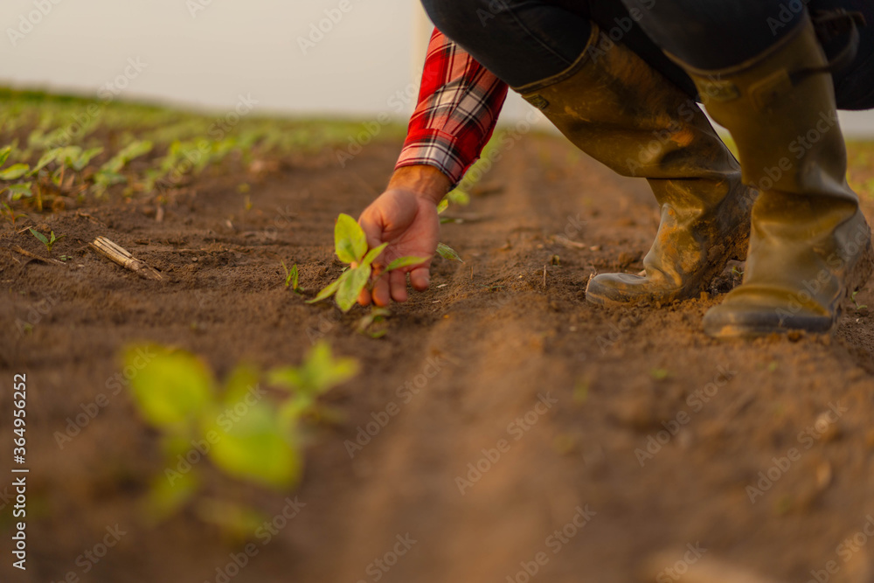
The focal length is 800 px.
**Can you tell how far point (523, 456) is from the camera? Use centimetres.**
74.6 centimetres

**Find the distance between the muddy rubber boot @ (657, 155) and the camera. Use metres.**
1.131 metres

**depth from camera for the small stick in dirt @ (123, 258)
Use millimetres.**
1154 millimetres

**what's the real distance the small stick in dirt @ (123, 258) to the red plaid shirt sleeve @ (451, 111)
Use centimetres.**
51.8 centimetres

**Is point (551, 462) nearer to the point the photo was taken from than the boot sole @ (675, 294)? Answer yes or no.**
Yes

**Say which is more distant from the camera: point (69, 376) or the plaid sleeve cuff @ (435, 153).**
The plaid sleeve cuff @ (435, 153)

